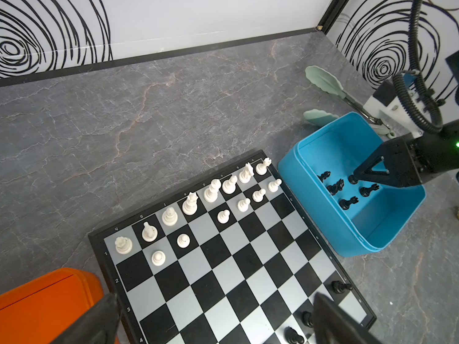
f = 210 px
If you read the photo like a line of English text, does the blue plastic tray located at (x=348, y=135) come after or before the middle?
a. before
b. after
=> b
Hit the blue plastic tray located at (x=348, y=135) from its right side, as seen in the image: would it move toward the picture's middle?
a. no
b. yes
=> b
